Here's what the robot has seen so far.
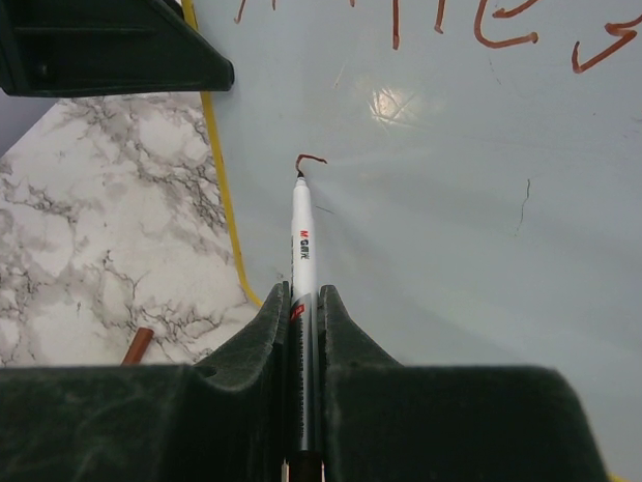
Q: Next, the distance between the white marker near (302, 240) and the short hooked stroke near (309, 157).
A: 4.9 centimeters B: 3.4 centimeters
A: A
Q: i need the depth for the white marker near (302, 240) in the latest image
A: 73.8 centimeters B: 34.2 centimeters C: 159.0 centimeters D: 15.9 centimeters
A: D
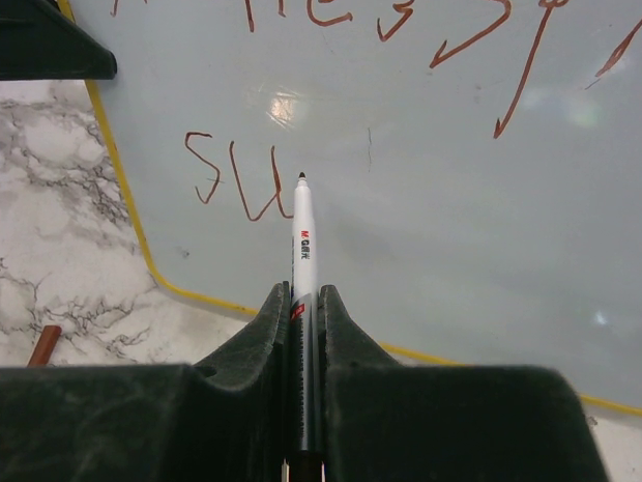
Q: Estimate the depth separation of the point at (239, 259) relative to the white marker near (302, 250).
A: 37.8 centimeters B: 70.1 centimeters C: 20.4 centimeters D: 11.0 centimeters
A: D
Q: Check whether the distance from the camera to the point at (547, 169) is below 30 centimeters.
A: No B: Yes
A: B
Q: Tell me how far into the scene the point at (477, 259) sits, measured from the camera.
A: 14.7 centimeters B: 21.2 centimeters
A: B
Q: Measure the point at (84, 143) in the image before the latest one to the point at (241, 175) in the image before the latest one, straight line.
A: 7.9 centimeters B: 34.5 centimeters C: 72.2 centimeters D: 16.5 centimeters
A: B
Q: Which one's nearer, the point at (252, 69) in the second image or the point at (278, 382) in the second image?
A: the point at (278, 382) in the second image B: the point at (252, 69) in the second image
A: A
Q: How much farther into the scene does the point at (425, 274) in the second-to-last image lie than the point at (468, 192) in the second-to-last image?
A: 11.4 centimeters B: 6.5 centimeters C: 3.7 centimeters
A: C
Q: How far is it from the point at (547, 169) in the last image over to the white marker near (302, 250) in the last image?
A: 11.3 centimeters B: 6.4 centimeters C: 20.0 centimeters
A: A
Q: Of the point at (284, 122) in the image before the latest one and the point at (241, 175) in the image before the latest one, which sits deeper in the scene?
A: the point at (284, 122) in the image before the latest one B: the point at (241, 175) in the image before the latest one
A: B
